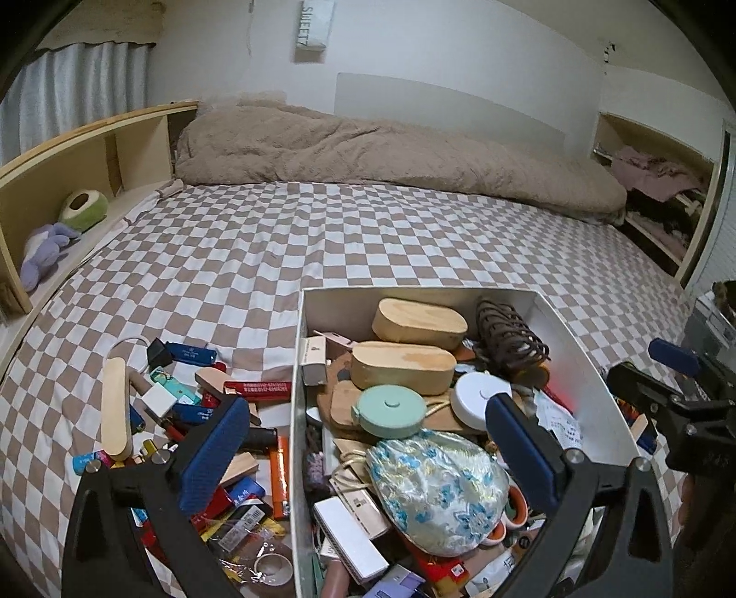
If a cursor moved straight across the picture from right to left, would it pass the white plug before the blue-flowered pouch?
A) yes
B) no
B
If the red lighter and the blue-flowered pouch traded places, would the blue-flowered pouch then be on the right or left of the red lighter in the photo?
A) left
B) right
A
Relative to the blue-flowered pouch, does the red lighter belong to the background or the foreground of the shot?
A) the background
B) the foreground
A
